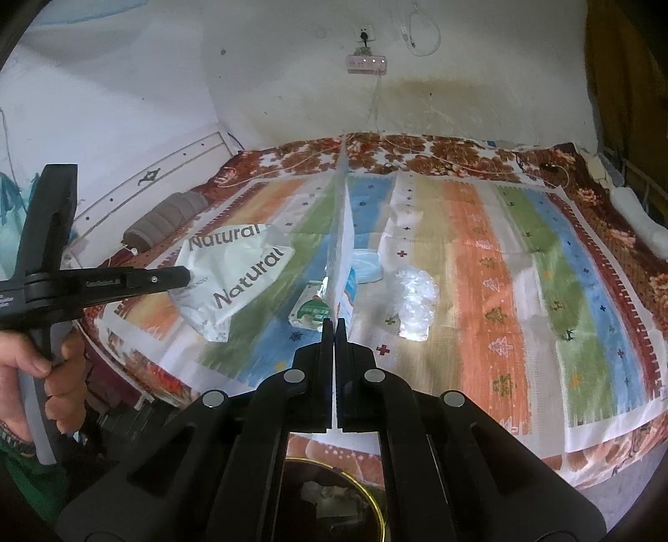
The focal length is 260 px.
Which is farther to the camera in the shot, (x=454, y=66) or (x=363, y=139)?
(x=363, y=139)

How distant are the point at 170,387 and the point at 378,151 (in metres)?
1.141

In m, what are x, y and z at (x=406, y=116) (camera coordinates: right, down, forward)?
(0.357, -0.712, 1.047)

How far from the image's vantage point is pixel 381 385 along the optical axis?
0.074 m

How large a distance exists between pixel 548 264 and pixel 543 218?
24.2 centimetres

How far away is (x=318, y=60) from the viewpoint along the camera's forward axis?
0.979 metres

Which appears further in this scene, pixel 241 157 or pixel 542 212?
pixel 241 157

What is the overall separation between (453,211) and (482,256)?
201 millimetres

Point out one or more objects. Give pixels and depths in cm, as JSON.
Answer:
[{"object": "striped multicoloured mat", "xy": [480, 267], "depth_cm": 47.0}, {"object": "green carton", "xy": [307, 313], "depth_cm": 42.6}]

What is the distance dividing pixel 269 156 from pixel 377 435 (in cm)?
136.7

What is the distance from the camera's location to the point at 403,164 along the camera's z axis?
0.965 metres

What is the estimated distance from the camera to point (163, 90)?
94.0cm

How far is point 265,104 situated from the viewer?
4.024 feet

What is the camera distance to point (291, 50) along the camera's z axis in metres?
0.968

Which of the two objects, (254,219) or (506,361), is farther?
(254,219)

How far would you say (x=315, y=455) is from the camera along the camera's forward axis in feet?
0.916

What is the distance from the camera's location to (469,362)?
1.052ft

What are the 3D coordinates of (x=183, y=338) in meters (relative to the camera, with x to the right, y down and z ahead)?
(-0.297, 0.149, 0.441)
